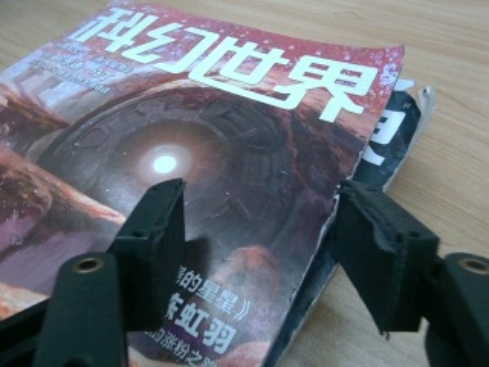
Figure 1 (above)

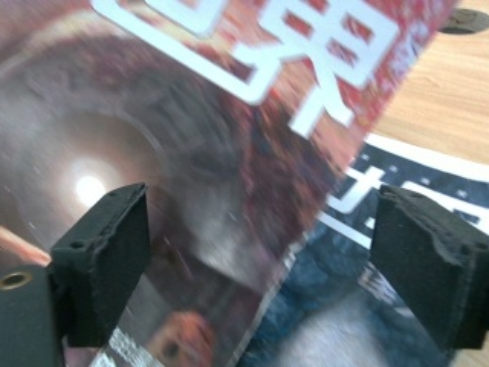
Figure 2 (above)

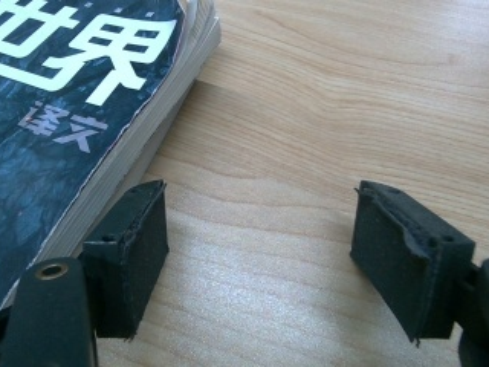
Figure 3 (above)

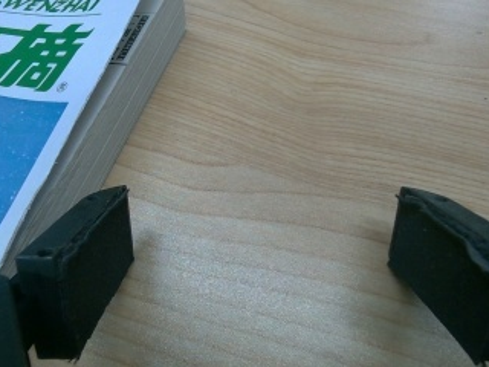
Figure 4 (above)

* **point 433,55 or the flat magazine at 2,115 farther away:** Point 433,55
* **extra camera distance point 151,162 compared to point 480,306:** 55 mm
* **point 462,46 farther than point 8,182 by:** 62 mm
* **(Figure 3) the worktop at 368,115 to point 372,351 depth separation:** 43 mm
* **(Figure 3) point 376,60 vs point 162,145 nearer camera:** Point 162,145
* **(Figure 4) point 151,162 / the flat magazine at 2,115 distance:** 47 mm
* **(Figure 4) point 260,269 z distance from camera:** 100 mm
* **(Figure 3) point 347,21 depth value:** 168 mm
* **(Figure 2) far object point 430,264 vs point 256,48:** Point 256,48
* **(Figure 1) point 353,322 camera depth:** 124 mm
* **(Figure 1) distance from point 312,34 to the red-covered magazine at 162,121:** 146 mm
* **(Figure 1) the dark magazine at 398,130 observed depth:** 136 mm
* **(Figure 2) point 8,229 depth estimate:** 109 mm
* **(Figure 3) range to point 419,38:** 162 mm
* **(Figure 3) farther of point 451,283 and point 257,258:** Point 257,258
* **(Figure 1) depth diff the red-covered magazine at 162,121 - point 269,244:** 38 mm
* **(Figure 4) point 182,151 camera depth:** 119 mm
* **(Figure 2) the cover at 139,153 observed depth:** 108 mm
